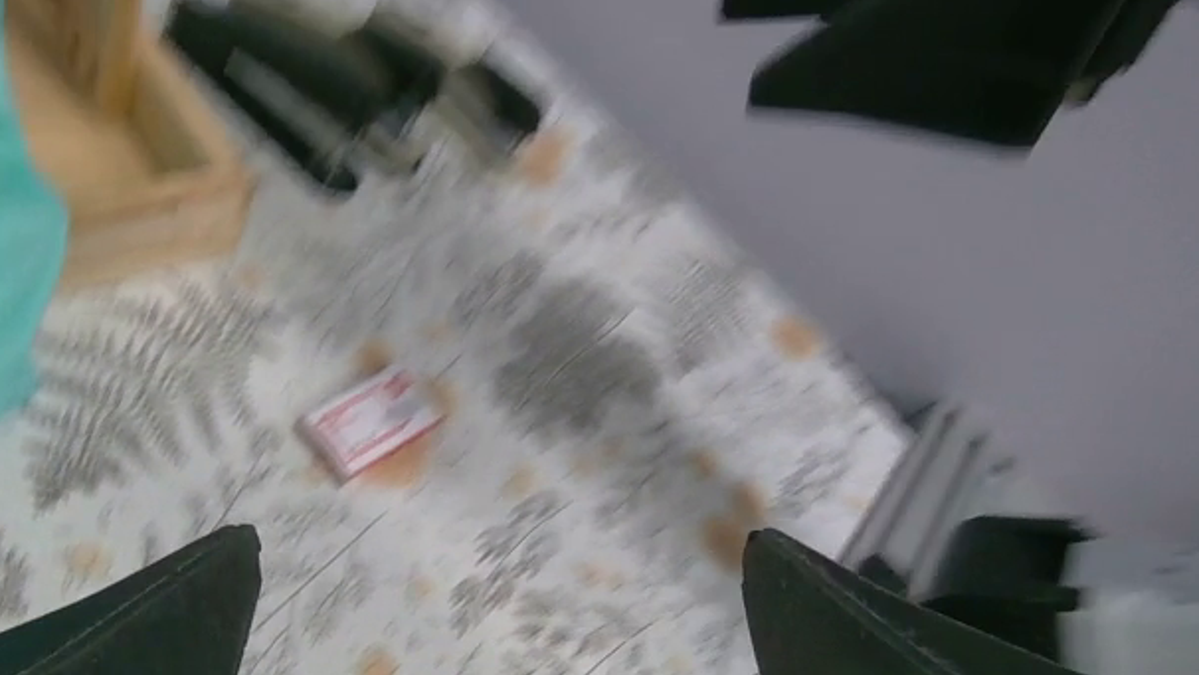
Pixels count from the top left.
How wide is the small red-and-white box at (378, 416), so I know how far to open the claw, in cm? 4.0 centimetres.
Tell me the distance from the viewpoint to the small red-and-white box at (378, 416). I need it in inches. 17.5 inches.
